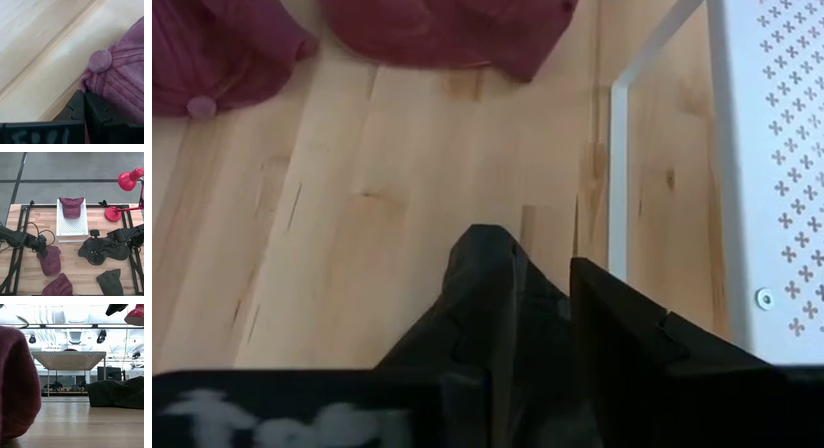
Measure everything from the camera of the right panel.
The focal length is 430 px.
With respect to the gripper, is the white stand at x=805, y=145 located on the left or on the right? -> Right.
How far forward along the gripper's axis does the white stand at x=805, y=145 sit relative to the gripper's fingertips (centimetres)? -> About 11.2 centimetres.
